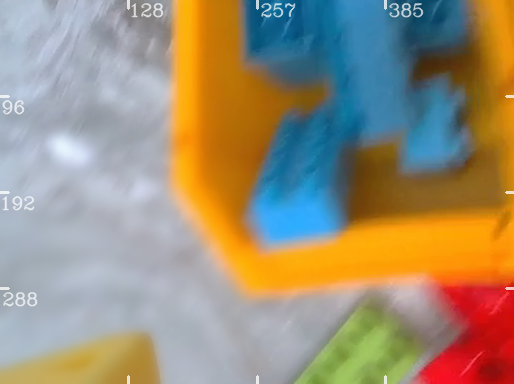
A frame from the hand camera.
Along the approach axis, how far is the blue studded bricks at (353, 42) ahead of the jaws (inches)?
5 inches

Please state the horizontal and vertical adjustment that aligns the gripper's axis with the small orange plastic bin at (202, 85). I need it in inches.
Left by 2 inches, up by 0 inches

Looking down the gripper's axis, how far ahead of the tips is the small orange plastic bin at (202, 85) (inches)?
5 inches

